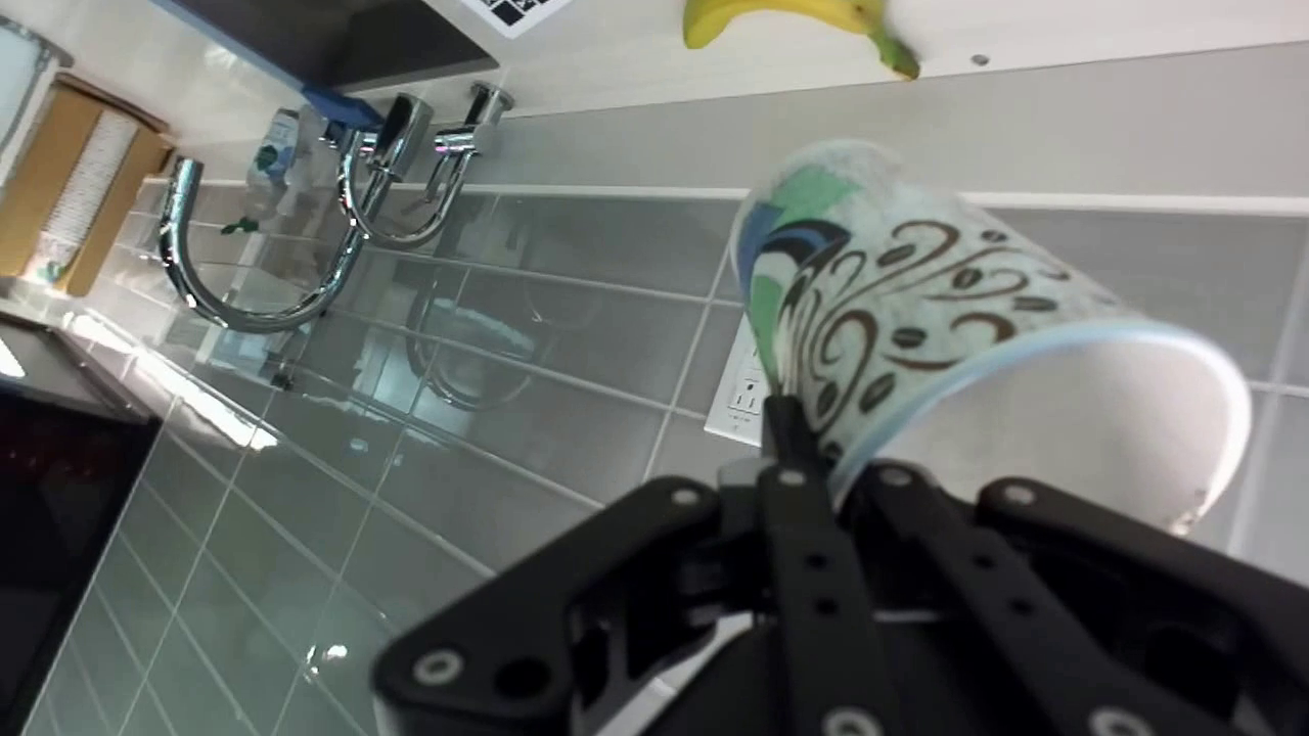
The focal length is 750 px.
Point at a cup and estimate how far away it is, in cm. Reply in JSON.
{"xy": [969, 366], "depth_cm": 11.8}
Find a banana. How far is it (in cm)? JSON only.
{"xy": [902, 62], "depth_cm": 54.8}
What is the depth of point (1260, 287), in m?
0.42
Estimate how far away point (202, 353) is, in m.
1.50
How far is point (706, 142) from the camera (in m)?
0.73
